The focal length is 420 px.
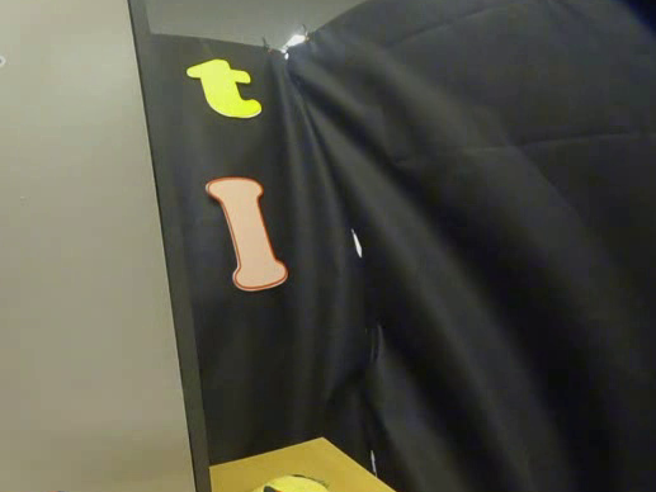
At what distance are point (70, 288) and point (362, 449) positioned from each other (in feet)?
3.18

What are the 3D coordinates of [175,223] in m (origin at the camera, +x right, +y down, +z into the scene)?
(-0.125, -0.023, 0.321)

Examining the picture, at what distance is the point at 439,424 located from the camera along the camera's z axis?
0.84m

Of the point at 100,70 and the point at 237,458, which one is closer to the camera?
the point at 100,70

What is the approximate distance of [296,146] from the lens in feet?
3.80

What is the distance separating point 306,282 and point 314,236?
0.467ft

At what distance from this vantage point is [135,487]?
259 mm

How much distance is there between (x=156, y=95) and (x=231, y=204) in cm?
60.7

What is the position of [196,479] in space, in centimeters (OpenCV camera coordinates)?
(-11.0, 25.3, 31.0)

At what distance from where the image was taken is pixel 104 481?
0.24 m

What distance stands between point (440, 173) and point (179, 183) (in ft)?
1.90

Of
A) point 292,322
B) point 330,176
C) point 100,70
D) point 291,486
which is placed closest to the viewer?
point 100,70

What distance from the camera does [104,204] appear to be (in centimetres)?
27.2

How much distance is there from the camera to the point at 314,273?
103.2 cm

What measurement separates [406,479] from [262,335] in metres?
0.55

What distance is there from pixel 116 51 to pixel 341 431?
3.364 feet

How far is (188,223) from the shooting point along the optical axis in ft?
2.72

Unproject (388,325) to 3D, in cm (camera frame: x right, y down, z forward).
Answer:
(16.0, 21.3, 99.8)

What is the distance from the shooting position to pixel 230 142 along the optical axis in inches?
39.72

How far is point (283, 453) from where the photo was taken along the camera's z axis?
2.500 feet

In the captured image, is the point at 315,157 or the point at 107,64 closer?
the point at 107,64

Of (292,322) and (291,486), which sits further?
(292,322)

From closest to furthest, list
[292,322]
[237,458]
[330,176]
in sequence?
[237,458]
[292,322]
[330,176]
